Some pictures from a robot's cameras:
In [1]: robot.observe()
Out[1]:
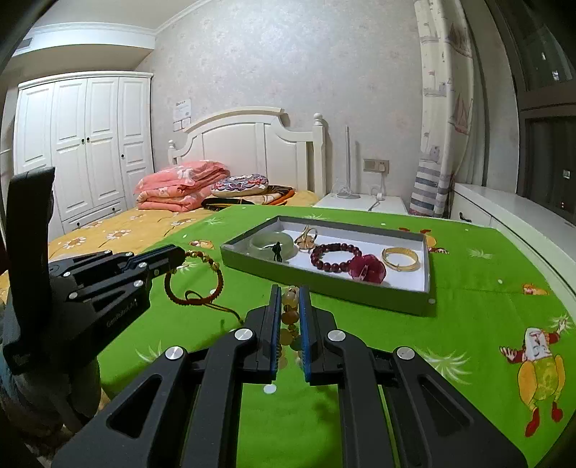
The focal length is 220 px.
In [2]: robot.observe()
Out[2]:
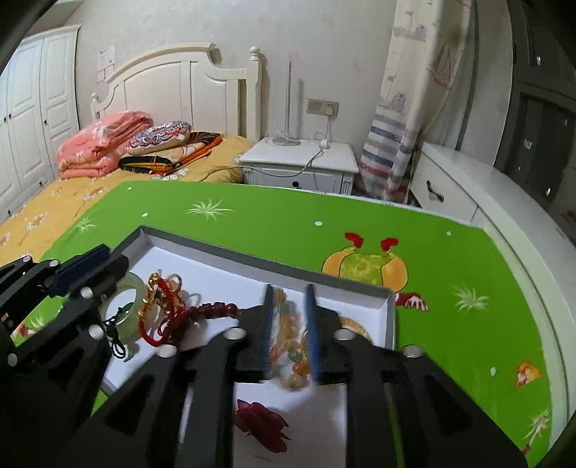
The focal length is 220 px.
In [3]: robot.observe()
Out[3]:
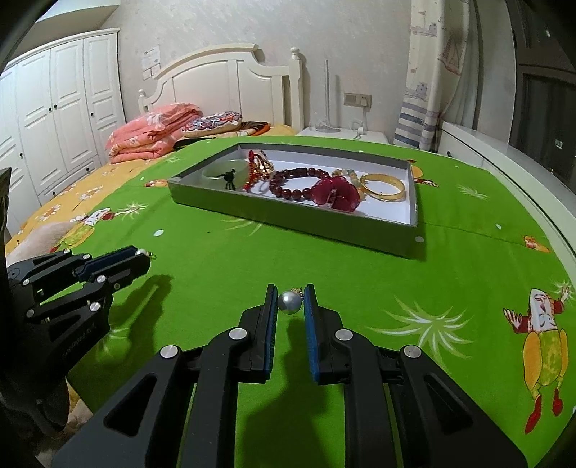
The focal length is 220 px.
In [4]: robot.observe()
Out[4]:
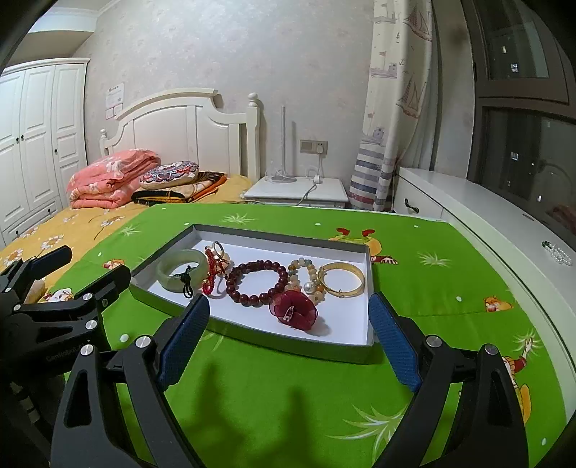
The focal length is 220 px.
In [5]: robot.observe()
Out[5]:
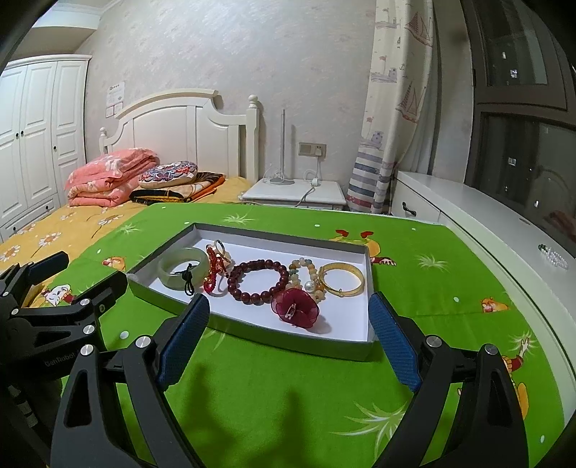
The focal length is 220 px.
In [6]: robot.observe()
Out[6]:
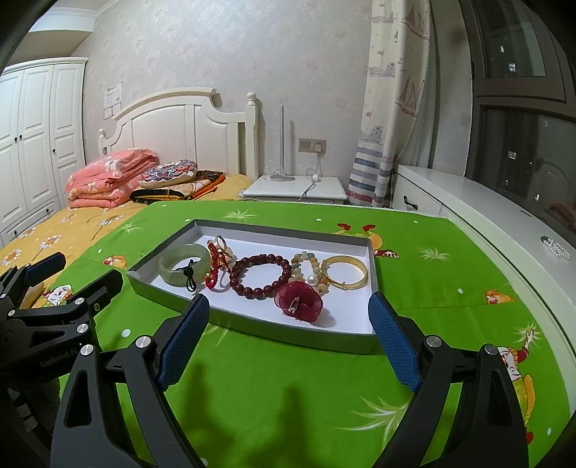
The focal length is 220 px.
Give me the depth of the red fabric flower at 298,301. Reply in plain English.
Roughly 204 mm.

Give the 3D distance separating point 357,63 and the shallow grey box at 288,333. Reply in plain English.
Somewhere around 1507 mm.

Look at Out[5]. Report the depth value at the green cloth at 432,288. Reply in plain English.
Somewhere near 267 mm.

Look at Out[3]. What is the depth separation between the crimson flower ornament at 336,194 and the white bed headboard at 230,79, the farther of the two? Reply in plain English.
About 1026 mm further away.

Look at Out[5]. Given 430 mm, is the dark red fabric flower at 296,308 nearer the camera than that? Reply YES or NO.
YES

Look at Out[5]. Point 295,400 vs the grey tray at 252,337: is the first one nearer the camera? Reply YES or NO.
YES

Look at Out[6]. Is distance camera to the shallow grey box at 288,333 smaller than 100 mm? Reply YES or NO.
NO

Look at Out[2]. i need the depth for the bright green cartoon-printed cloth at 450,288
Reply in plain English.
It's 212 mm away.

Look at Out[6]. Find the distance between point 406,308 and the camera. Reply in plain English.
225 mm.

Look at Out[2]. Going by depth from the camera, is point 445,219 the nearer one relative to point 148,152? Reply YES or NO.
YES

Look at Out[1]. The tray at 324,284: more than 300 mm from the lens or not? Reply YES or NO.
NO

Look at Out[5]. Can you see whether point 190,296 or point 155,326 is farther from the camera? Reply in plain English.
The more distant is point 190,296.

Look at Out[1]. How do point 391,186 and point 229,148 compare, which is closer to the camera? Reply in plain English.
Point 391,186, it seems.

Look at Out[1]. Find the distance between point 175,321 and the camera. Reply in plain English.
224 mm.

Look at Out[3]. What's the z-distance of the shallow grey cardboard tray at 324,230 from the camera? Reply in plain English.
194 mm, roughly.

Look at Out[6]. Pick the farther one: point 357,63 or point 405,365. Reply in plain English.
My answer is point 357,63.

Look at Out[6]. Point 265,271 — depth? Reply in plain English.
The camera is 288 mm from point 265,271.

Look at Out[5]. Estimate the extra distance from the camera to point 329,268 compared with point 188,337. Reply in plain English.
It's 218 mm farther away.

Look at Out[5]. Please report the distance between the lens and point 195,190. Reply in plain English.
The camera is 1106 mm from point 195,190.

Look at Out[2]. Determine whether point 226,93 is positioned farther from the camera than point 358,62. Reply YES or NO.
YES

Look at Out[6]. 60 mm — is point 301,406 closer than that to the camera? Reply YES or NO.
NO

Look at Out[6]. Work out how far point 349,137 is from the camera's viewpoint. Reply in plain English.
About 1280 mm from the camera.

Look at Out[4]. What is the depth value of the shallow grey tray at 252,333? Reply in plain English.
Estimated at 184 mm.

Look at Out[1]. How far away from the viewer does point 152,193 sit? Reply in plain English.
Its depth is about 1461 mm.

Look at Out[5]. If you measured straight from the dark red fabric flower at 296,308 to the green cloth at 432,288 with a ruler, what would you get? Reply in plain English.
Around 209 mm.

